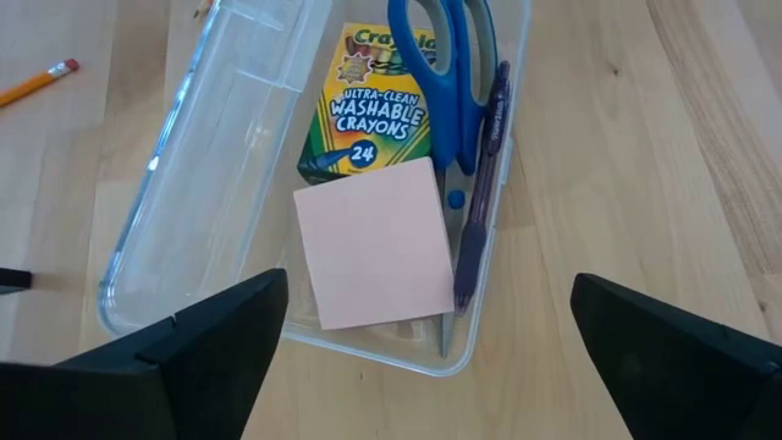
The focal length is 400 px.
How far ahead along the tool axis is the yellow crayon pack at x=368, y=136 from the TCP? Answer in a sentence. Moving straight along its axis, the tool tip reaches the level of the yellow crayon pack after 11.4 cm.
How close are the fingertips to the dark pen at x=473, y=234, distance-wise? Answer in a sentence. Measured from the fingertips, the dark pen is 8.9 cm away.
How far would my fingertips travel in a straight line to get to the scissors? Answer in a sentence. Distance from the claw tips to the scissors is estimated at 11.6 cm.
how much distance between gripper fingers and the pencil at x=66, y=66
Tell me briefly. The pencil at x=66, y=66 lies roughly 35.9 cm from the fingertips.
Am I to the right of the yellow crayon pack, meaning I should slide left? Yes
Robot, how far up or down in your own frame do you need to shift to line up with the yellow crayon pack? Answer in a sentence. Viewed through the wrist-mounted camera, the yellow crayon pack is displaced vertically from the gripper's boresight by 2.7 cm up.
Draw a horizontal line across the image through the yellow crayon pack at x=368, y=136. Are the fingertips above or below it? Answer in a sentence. In the image, the fingertips are below the yellow crayon pack at x=368, y=136.
